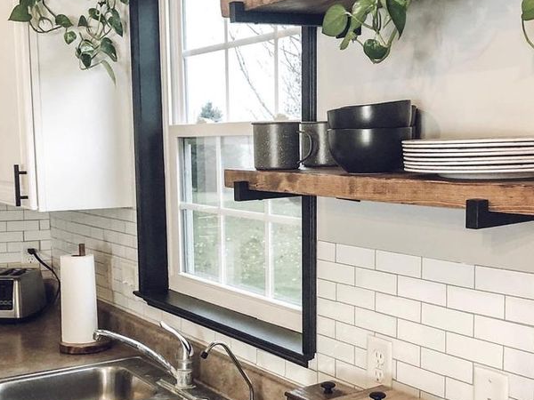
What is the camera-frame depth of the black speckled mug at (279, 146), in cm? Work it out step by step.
Edges: (275, 121), (275, 170)
Actual size parallel to the image plane ≈ 10.0 cm
Size in pixels = 170 - 121 = 49 px
Focal length ≈ 750 px
Distance from the camera = focal length · actual size / size in pixels = 750 · 10.0 / 49 = 153.1 cm
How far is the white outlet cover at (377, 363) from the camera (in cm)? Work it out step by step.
Edges: (377, 336), (377, 385)
Actual size parallel to the image plane ≈ 10.5 cm
Size in pixels = 385 - 336 = 49 px
Distance from the camera = focal length · actual size / size in pixels = 750 · 10.5 / 49 = 160.7 cm
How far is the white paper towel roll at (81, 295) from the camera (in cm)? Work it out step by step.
Edges: (77, 254), (80, 348)
Actual size parallel to the image plane ≈ 32.9 cm
Size in pixels = √((80 - 77)² + (348 - 254)²) = 94 px
Distance from the camera = focal length · actual size / size in pixels = 750 · 32.9 / 94 = 262.5 cm
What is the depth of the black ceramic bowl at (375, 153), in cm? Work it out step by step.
Edges: (328, 139), (411, 137)
Actual size parallel to the image plane ≈ 14.8 cm
Size in pixels = √((411 - 328)² + (139 - 137)²) = 83 px
Distance from the camera = focal length · actual size / size in pixels = 750 · 14.8 / 83 = 133.7 cm
